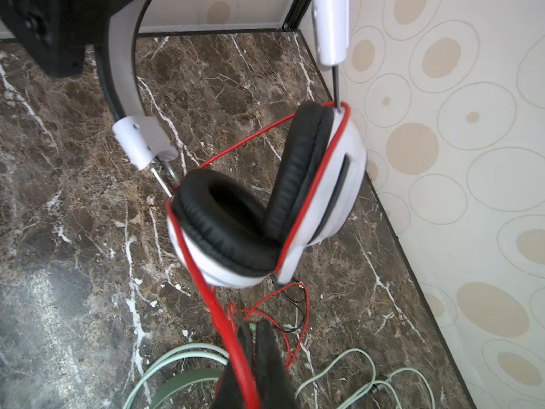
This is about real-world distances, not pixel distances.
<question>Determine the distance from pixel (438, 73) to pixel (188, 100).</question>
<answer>About 46.5 cm, straight-line.</answer>
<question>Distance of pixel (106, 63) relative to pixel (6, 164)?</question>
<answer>About 31.5 cm, straight-line.</answer>
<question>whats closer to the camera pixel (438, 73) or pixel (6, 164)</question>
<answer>That's pixel (6, 164).</answer>
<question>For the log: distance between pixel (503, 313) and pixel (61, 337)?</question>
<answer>Best guess: 74.4 cm.</answer>
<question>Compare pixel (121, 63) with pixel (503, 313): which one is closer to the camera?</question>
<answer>Pixel (121, 63) is closer to the camera.</answer>
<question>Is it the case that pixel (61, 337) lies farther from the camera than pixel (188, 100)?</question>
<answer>nope</answer>
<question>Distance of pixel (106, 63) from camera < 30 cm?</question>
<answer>yep</answer>
